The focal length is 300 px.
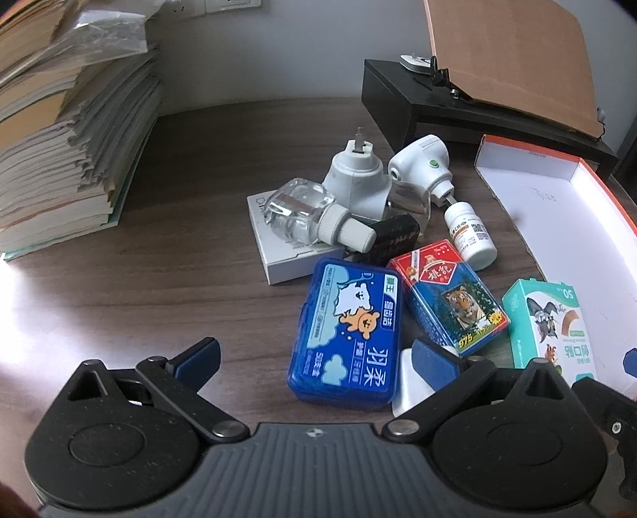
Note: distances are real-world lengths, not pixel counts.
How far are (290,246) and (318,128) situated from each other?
0.237 meters

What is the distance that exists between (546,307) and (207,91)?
1.758 feet

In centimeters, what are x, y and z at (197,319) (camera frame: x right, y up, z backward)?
(-8.6, -3.4, -20.0)

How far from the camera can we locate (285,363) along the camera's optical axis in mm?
184

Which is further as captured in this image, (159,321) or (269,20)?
(269,20)

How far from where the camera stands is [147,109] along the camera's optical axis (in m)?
0.321

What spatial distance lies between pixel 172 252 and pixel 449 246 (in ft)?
0.757

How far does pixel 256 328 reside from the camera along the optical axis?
198 millimetres

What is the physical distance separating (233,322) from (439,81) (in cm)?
33.6

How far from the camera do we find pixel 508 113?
0.952 ft

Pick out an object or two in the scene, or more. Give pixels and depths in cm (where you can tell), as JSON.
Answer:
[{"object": "tiger", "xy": [450, 299], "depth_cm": 19.3}, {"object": "clear refill bottle", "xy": [302, 213]}, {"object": "small black box", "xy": [392, 235], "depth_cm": 20.7}, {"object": "blue floss-pick case", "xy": [346, 330], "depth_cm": 16.3}, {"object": "flat white box", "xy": [278, 255], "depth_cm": 20.2}]

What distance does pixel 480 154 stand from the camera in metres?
0.311

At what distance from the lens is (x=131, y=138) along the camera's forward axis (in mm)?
270

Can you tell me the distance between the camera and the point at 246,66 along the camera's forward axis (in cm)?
38.3

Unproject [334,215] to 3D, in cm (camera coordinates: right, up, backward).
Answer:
(1.1, 3.6, -18.8)

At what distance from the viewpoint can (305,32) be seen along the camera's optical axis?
34.9 centimetres

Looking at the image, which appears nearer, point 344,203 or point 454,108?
point 344,203

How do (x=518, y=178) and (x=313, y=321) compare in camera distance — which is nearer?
(x=313, y=321)
